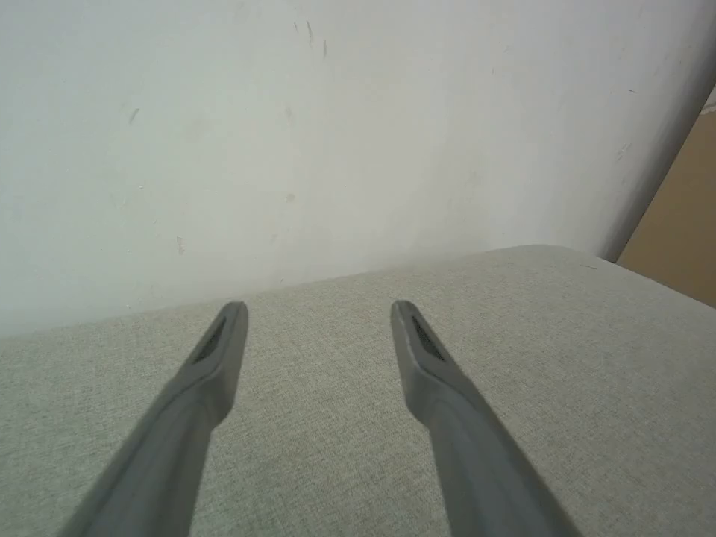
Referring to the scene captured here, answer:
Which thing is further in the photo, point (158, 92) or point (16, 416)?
point (158, 92)

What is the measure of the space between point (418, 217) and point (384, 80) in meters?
0.211

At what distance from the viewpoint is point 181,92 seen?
1.041 feet

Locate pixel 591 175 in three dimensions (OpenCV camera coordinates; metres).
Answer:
(0.477, -0.191, 0.773)

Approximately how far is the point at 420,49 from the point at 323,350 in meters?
0.378

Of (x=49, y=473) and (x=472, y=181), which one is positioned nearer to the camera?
(x=49, y=473)

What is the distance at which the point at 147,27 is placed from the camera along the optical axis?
0.914 ft

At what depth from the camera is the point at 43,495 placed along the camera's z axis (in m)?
0.145

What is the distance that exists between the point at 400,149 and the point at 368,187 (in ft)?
0.214

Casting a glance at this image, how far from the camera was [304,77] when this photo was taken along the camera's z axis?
1.223ft

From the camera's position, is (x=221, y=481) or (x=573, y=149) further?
(x=573, y=149)

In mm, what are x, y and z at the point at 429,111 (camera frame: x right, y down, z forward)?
(93, -206, 484)

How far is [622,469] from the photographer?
0.632ft

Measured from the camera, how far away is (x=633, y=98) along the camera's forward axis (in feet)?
2.351

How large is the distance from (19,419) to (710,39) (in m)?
1.208

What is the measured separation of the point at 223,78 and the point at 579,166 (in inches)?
26.91

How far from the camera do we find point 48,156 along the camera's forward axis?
11.32 inches

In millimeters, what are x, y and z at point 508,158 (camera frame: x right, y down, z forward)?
(244, -180, 611)

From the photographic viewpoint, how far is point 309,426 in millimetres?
188

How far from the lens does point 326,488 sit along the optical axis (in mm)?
161

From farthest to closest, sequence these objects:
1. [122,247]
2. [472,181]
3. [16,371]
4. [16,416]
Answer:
1. [472,181]
2. [122,247]
3. [16,371]
4. [16,416]

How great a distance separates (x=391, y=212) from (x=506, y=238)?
29.7 cm

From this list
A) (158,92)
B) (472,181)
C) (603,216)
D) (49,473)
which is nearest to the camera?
(49,473)
